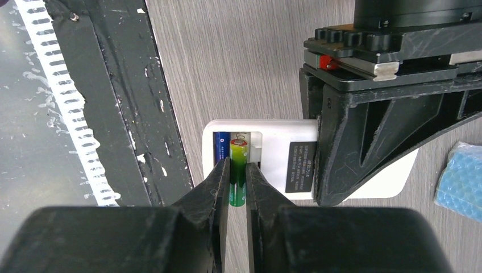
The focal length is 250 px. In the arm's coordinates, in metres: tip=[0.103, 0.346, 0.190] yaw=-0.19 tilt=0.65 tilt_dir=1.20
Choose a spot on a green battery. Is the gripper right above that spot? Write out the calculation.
Green battery: pixel (238, 145)
Spot straight below the gripper: (221, 117)
Gap right in the picture: about -0.001 m
Gap up in the picture: about 0.015 m, after correcting for the viewing angle (in raw pixels, the point is below the landing spot)
Picture right, in the arm's axes = (cos(yaw), sin(yaw)) = (cos(-0.19), sin(-0.19)) = (0.982, -0.189)
Picture up, in the arm's axes = (-sin(yaw), cos(yaw)) = (0.189, 0.982)
Move = gap right * picture right + gap up * picture up = -0.001 * (0.982, -0.189) + 0.015 * (0.189, 0.982) = (0.002, 0.015) m
New position = tip + move = (0.103, 0.346) + (0.002, 0.015) = (0.105, 0.361) m
Length of the move = sqrt(0.002^2 + 0.015^2) = 0.015 m
Lined up (within 0.02 m)? 0.015 < 0.02, so yes
